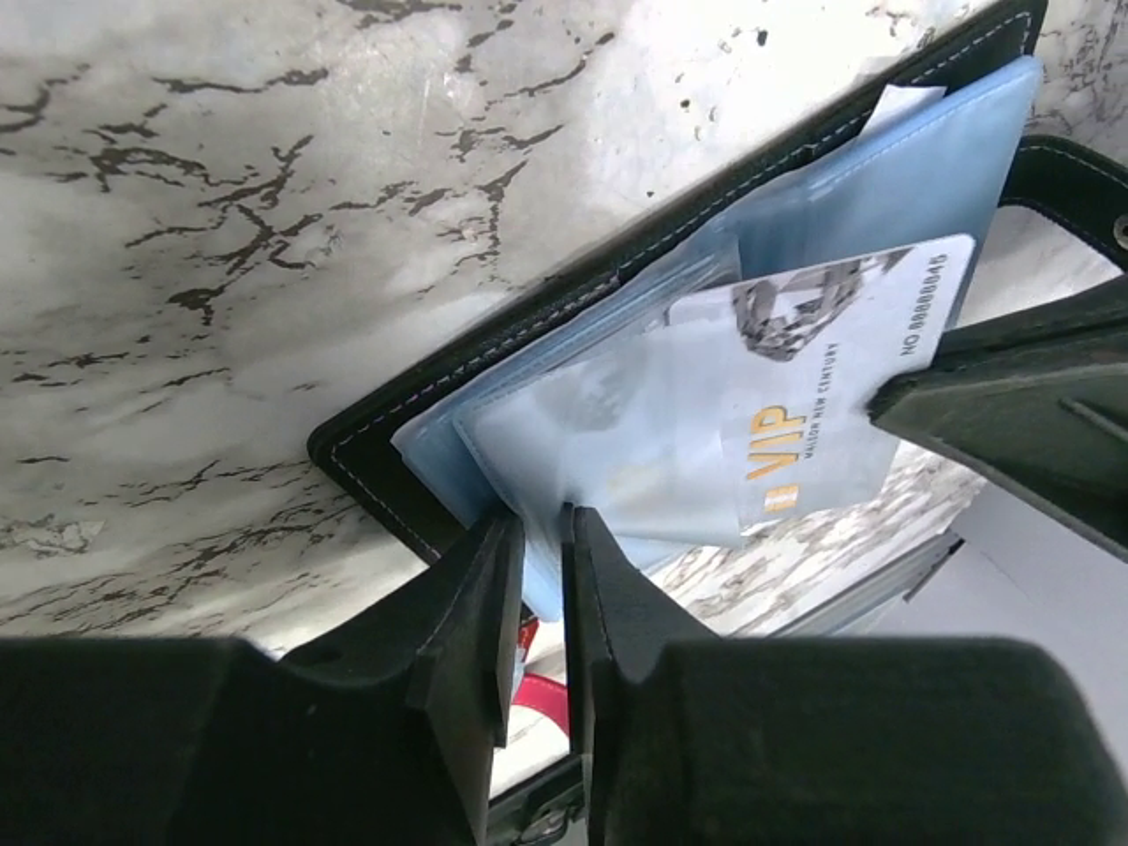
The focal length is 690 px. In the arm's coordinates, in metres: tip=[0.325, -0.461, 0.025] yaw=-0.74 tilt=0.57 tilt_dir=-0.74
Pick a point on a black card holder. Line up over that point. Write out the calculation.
Black card holder: at (349, 445)
Going straight down, the gripper lands at: (538, 518)
Gap right in the picture: about -0.031 m
Gap up in the picture: about 0.038 m
Picture right, in the arm's axes = (cos(yaw), sin(yaw)) = (cos(-0.74), sin(-0.74)) = (0.738, -0.674)
Picture up, in the arm's axes = (-sin(yaw), cos(yaw)) = (0.674, 0.738)
Move = gap right * picture right + gap up * picture up = -0.031 * (0.738, -0.674) + 0.038 * (0.674, 0.738) = (0.003, 0.049) m
Target = tip + move = (0.325, -0.461) + (0.003, 0.049) = (0.328, -0.412) m
Distance to move = sqrt(0.003^2 + 0.049^2) = 0.049 m
Lined up before the move (within 0.02 m)? 0.049 >= 0.02, so no
